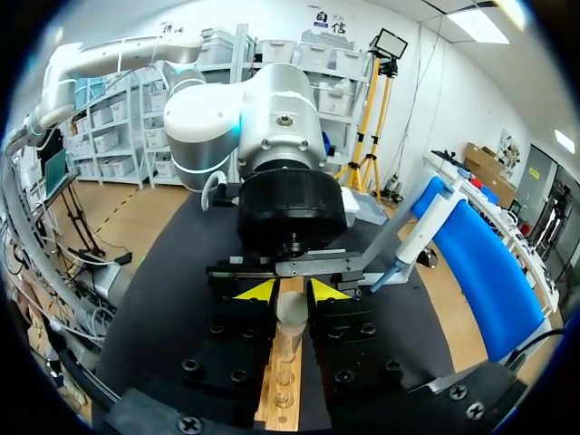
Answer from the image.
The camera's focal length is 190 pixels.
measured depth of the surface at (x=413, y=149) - 214.9 centimetres.
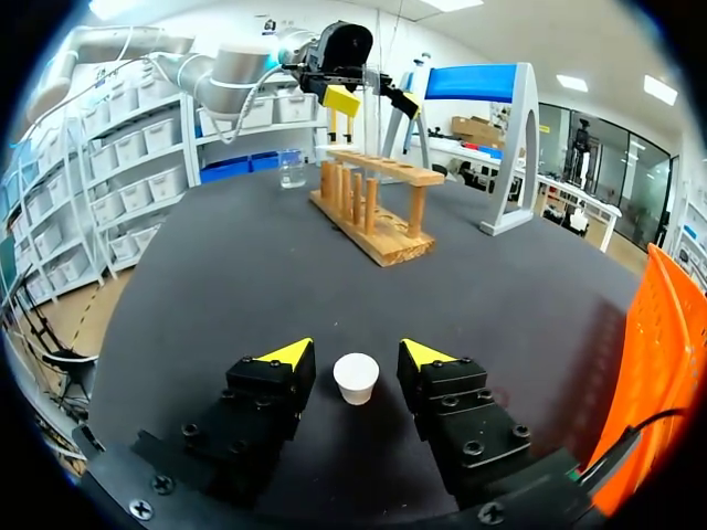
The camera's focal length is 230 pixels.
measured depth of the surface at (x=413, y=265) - 22.4 centimetres.
